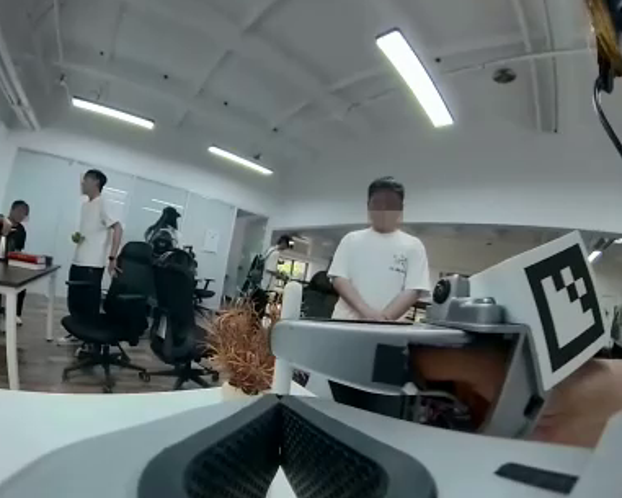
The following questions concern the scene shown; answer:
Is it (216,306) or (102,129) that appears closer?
(102,129)

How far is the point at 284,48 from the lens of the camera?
2698 mm

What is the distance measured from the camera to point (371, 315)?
1.13 metres

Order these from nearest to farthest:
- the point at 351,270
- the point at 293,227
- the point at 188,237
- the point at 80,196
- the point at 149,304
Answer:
the point at 351,270 < the point at 149,304 < the point at 80,196 < the point at 188,237 < the point at 293,227

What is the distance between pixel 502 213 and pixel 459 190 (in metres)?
0.67

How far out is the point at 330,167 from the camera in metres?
5.01

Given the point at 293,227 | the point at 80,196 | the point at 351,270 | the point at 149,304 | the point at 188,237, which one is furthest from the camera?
the point at 293,227

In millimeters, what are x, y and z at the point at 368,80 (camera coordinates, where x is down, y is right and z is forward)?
(-2310, 823, 3109)

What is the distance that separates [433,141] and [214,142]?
13.933 feet

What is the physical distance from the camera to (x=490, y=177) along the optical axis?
3065 millimetres

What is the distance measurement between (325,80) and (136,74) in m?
2.86

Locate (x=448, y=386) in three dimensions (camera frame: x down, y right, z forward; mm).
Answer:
(71, 76, 114)

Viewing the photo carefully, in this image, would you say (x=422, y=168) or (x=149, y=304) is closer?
(x=149, y=304)

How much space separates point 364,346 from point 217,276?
5387 mm

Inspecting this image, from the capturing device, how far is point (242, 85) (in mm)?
3440

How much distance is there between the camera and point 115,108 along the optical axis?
2.58 m

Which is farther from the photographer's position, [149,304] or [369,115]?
[369,115]

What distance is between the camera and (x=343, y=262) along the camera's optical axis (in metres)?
1.34

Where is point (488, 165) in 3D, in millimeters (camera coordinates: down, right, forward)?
(-1189, 2481, 3088)

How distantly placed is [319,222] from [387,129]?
212.9 centimetres

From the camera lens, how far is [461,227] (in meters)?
3.34

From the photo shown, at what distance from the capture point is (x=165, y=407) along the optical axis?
0.41m

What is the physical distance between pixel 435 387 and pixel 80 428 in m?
0.54
